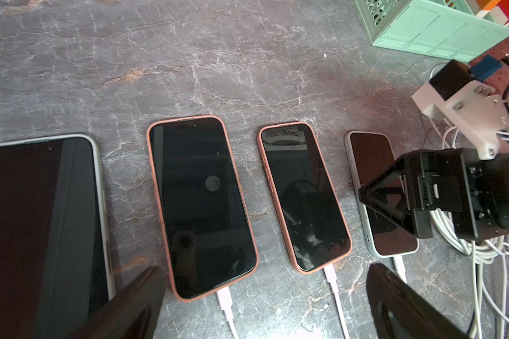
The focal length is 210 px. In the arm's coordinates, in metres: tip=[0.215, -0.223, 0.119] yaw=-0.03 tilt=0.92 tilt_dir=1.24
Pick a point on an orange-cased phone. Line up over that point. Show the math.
Orange-cased phone: at (275, 126)
Spot straight below the gripper: (222, 262)
Error right in the picture ≈ 0.051 m
Error up in the picture ≈ 0.135 m
Picture right, in the arm's axes = (cos(yaw), sin(yaw)) = (cos(-0.03), sin(-0.03)) = (1.000, -0.030)
Picture up, in the arm's axes = (-sin(yaw), cos(yaw)) = (0.030, 1.000)
Move = error right × picture right + error up × picture up = 0.051 × (1.000, -0.030) + 0.135 × (0.030, 1.000) = (0.055, 0.133) m
Target = tip + move = (0.215, -0.223) + (0.055, 0.133) = (0.270, -0.090) m
Length of the move = √(0.055² + 0.133²) = 0.144 m
Lined up already (within 0.02 m)? 0.144 ≥ 0.02, so no
